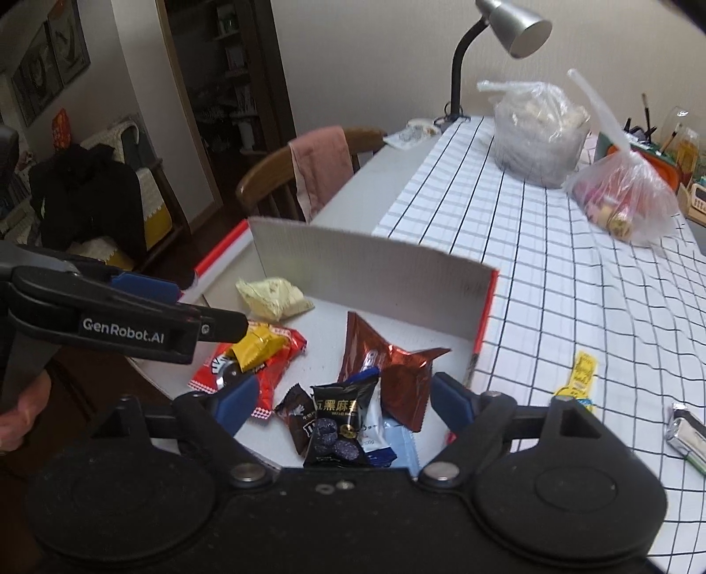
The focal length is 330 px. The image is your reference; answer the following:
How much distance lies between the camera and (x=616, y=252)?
405mm

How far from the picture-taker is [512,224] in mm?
476

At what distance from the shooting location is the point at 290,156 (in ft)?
2.40

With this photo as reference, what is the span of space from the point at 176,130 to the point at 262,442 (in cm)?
200.5

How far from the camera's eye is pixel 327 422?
0.739 ft

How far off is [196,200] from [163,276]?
23.68 inches

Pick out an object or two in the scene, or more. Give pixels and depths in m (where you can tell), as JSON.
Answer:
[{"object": "black packet", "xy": [338, 424], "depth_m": 0.223}, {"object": "pale yellow packet", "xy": [273, 300], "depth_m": 0.347}, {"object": "red-edged cardboard box", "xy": [371, 269], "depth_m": 0.337}, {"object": "brown foil bag", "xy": [389, 365], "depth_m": 0.268}, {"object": "desk lamp", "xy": [518, 31]}, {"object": "yellow sticker", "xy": [578, 375], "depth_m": 0.278}]

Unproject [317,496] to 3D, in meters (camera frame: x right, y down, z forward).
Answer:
(-0.005, 0.035, 0.051)

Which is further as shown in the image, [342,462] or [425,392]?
[425,392]

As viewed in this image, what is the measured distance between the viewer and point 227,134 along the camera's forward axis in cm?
292.2

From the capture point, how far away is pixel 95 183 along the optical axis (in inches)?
45.73

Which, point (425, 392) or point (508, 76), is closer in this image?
point (425, 392)

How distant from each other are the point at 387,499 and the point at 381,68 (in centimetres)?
110.9

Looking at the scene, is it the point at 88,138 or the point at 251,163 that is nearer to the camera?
the point at 88,138

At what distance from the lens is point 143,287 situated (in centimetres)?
19.6

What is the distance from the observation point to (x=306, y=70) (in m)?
0.94

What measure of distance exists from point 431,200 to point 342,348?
0.33 m

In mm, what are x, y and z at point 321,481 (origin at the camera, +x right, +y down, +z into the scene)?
(-5, 34, 55)
